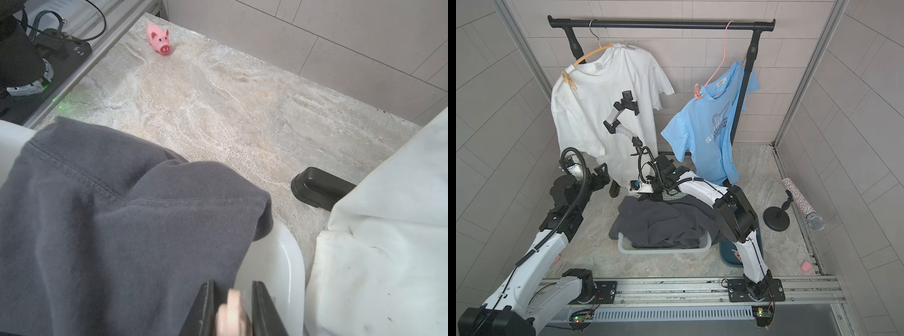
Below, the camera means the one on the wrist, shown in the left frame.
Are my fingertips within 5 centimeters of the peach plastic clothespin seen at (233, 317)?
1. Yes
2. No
1. Yes
